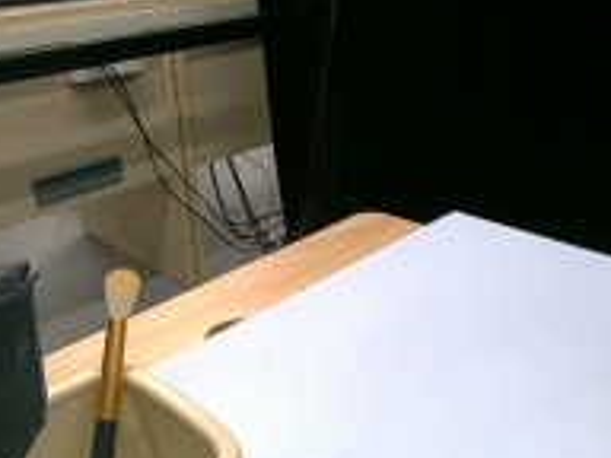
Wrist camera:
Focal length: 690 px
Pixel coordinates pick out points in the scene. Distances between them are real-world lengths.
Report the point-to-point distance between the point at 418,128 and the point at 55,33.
0.77 m.
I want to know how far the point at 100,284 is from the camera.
1.86 m.
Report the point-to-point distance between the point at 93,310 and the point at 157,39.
0.82 m.
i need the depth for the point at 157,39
1.19 m.
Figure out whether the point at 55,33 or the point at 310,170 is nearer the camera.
The point at 55,33.
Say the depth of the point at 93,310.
1.74 m.
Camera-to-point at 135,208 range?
1.87 m.
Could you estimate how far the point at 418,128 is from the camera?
1.52 m.
